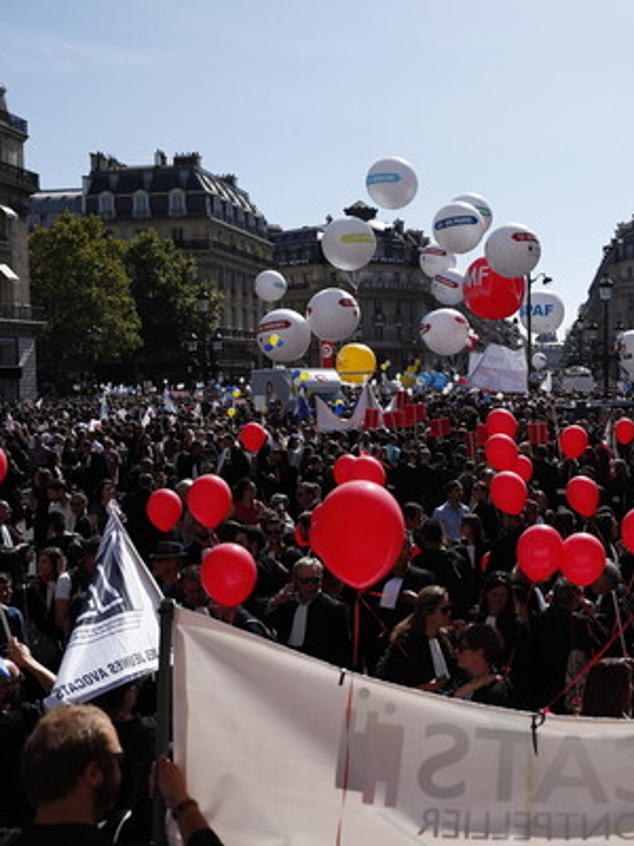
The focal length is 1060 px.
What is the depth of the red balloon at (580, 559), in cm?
657.0
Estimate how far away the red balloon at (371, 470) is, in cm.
957.8
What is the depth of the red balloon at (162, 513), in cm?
878.9
